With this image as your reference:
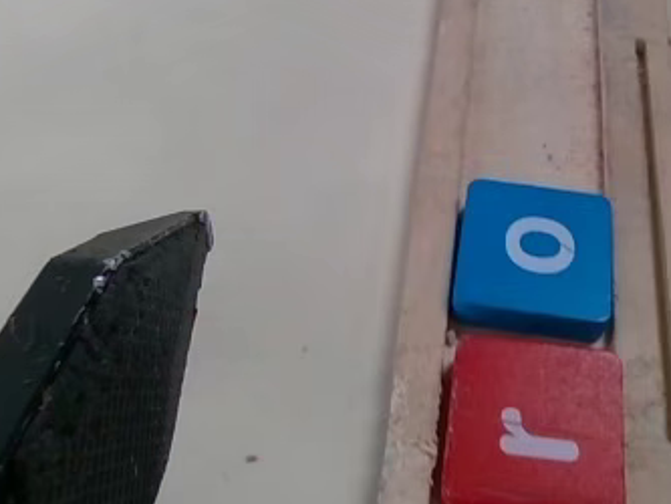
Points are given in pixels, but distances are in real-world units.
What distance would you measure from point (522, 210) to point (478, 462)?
54mm

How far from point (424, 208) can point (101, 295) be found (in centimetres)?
10.6

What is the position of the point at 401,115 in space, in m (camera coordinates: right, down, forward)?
(0.016, -0.033, 0.192)

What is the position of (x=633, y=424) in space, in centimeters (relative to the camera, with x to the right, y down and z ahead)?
(5.5, 3.2, 14.4)

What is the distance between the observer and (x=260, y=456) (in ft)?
0.491

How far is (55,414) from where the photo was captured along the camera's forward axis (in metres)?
0.067

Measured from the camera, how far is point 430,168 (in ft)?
0.583

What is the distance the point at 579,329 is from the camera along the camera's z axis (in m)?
0.152

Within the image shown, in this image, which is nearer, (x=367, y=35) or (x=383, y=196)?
(x=383, y=196)

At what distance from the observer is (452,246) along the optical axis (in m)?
0.165

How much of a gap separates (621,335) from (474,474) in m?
0.043

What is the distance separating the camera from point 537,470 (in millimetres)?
135

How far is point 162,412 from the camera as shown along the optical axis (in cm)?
8.9

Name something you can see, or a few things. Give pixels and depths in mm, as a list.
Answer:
- wooden tray [534, 71]: 196 mm

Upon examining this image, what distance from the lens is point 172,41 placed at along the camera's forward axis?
20.9cm

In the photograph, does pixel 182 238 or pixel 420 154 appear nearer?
pixel 182 238

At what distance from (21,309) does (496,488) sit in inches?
3.47

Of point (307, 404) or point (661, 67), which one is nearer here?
point (307, 404)
